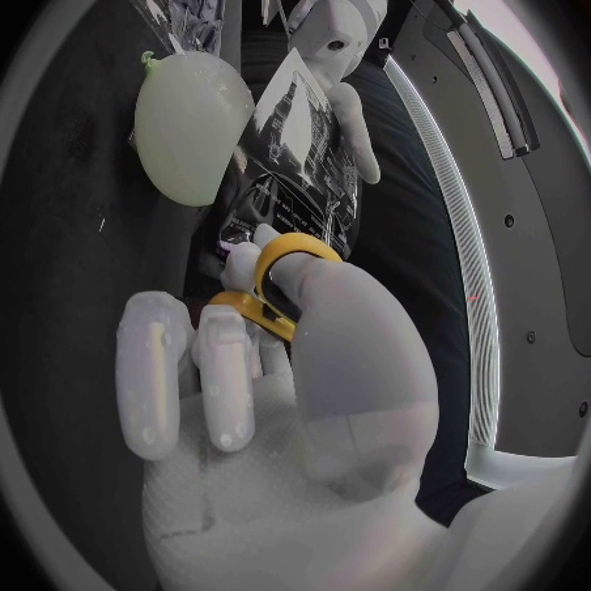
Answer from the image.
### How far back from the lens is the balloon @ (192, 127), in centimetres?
Estimated at 12.4 cm.

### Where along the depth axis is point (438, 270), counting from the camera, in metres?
The camera is 0.984 m from point (438, 270).

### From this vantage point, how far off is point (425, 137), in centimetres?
Point (425, 137) sits about 118.5 cm away.

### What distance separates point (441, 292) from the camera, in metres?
That's 0.957 m.

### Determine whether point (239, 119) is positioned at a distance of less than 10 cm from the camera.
no

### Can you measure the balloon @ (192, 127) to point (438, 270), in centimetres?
Estimated: 138.9 cm.

